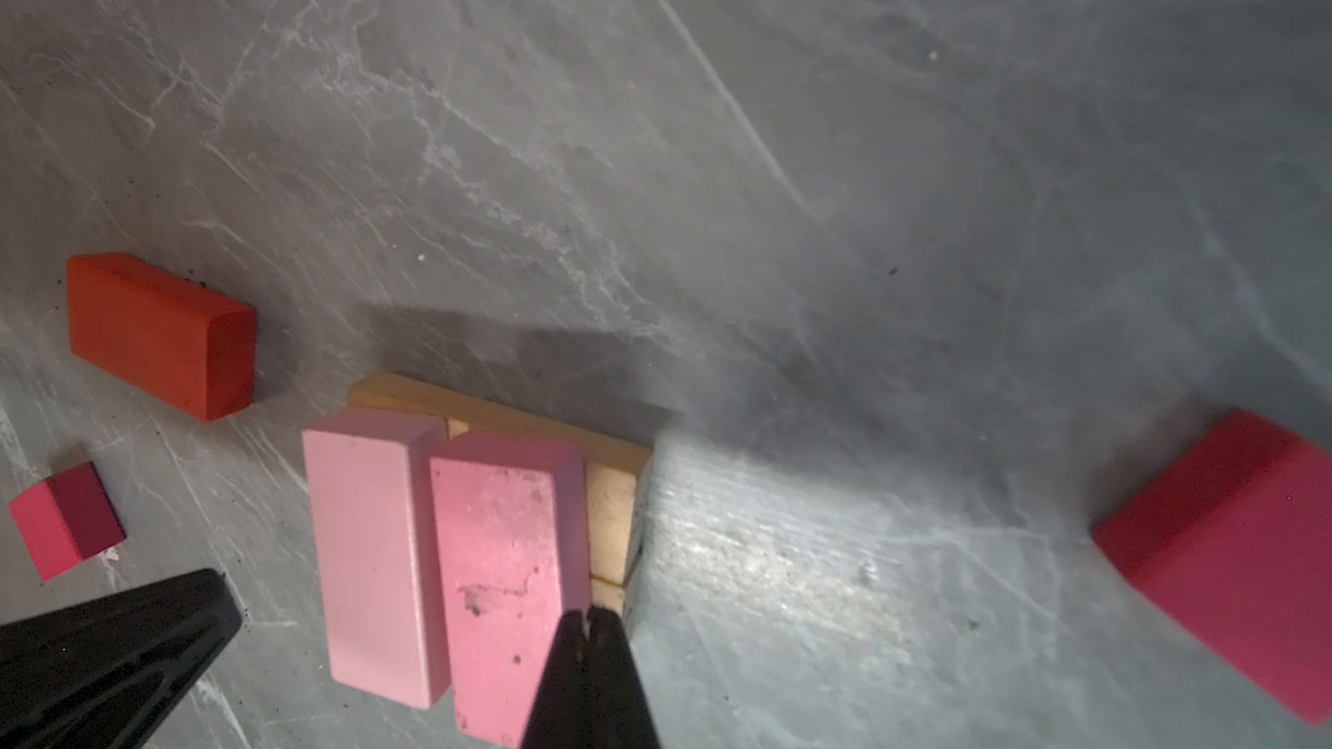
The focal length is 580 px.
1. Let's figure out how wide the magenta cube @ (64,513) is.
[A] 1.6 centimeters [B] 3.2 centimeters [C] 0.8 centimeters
B
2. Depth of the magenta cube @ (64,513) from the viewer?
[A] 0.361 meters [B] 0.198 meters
B
